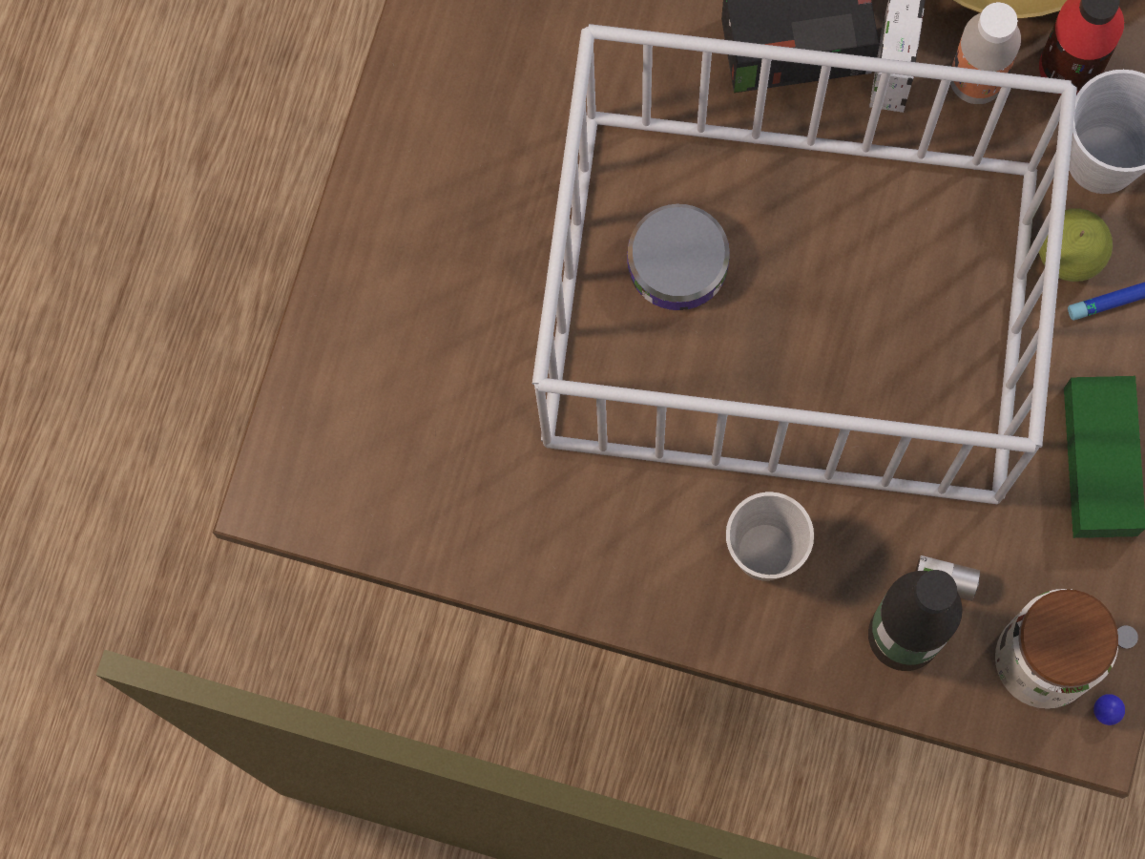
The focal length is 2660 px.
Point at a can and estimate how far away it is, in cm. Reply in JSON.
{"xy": [677, 257], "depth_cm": 221.2}
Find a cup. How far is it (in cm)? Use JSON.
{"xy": [1109, 132], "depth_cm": 226.1}
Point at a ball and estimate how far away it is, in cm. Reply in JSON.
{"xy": [1109, 709], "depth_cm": 213.4}
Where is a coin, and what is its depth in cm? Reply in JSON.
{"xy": [1127, 637], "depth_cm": 216.9}
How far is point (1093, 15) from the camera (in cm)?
213.0
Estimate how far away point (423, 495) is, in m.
2.209
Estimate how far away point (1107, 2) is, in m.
2.132
